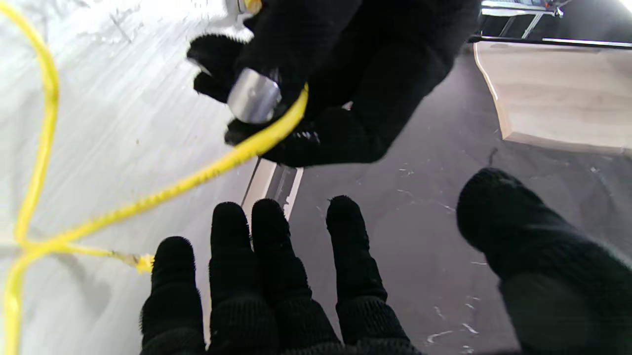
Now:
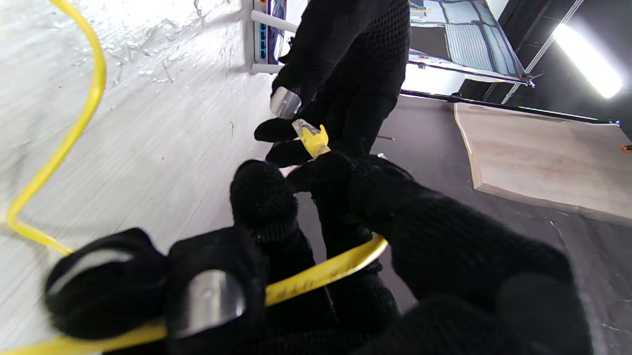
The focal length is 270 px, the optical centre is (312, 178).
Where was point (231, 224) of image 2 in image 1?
hidden
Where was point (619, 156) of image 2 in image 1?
out of view
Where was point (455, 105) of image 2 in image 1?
[475, 46]
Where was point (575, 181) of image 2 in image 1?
[618, 119]
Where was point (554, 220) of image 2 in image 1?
[597, 166]
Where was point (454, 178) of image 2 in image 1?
[480, 129]
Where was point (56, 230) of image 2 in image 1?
[0, 250]
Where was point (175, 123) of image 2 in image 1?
[146, 96]
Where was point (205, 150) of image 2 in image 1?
[193, 125]
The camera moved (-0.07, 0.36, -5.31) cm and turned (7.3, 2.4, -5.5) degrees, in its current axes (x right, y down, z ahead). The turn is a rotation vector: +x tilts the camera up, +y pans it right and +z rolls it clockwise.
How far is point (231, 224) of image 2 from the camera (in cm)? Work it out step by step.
Same point in image 1: hidden, so can't triangulate
Estimated depth ≈ 53.6 cm
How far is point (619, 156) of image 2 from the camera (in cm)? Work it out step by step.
Same point in image 1: out of view, so can't triangulate
Estimated depth ≈ 84.2 cm
